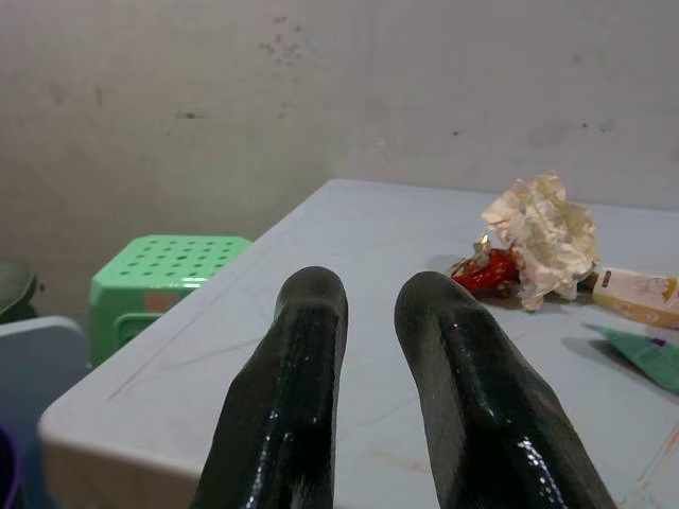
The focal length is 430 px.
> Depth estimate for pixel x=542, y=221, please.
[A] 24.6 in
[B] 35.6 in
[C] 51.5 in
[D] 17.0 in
D
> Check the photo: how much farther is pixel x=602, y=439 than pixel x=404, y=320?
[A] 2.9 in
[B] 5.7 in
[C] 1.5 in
B
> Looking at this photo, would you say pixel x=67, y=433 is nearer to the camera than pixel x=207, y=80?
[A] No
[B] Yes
B
